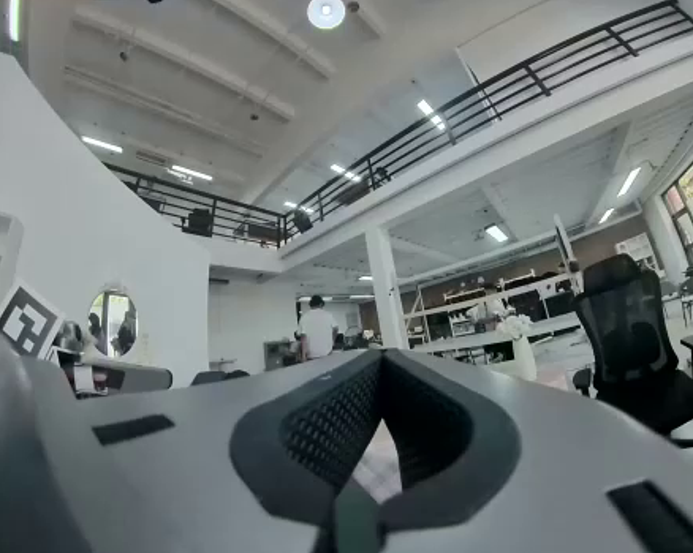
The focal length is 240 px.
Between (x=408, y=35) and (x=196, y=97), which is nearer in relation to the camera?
(x=408, y=35)

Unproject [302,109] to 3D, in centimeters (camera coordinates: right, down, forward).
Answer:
(-120.6, -400.8, 498.0)

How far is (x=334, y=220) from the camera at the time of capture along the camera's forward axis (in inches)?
140.44

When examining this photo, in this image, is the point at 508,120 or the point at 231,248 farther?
the point at 231,248

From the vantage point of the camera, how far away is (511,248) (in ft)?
6.371

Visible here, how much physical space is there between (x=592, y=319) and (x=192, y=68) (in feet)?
22.510

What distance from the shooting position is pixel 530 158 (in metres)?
1.719

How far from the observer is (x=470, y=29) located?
2077 mm

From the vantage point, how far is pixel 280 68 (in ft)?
13.020

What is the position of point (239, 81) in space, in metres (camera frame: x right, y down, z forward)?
(-2.557, -4.129, 4.062)

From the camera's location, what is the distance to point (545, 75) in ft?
5.011

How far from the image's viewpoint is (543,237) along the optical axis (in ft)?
5.594

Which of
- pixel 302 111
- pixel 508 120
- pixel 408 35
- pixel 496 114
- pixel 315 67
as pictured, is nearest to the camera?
pixel 508 120

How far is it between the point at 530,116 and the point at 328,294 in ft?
18.917

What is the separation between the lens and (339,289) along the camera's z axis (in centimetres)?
659.6

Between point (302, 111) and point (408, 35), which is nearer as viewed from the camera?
point (408, 35)

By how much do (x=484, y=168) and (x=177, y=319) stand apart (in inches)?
133.01

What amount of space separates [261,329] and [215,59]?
5.879m

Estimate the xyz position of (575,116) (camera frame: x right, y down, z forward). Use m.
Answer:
(2.112, -1.429, 1.270)

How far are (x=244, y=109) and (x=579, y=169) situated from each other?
22.924ft

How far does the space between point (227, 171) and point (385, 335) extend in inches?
281.10

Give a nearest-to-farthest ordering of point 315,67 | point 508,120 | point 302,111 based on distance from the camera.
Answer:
point 508,120 < point 315,67 < point 302,111

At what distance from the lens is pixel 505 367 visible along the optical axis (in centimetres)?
222.4
